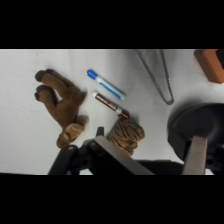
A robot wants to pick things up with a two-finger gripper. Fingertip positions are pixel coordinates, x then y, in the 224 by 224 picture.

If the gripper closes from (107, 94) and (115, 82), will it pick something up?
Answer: Yes

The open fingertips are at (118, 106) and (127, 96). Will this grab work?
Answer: No

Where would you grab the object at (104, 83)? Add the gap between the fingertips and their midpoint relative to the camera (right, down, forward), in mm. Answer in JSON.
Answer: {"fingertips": [[103, 90], [110, 79]], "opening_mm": 38, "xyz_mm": [-15, -79, 338]}

